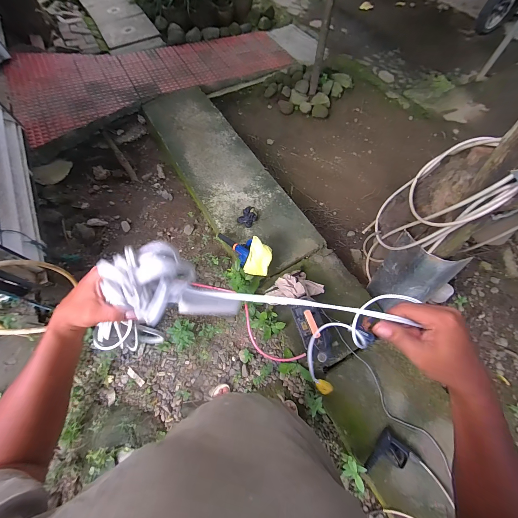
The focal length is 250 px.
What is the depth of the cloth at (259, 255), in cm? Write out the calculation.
Opposite edges: (257, 237), (246, 273)
Actual span ≈ 23.1 cm
Span in the image = √((257 − 246)² + (273 − 237)²) = 38 px
Depth = focal length × actual span / span in the image = 250 × 23.1 / 38 = 152.0 cm
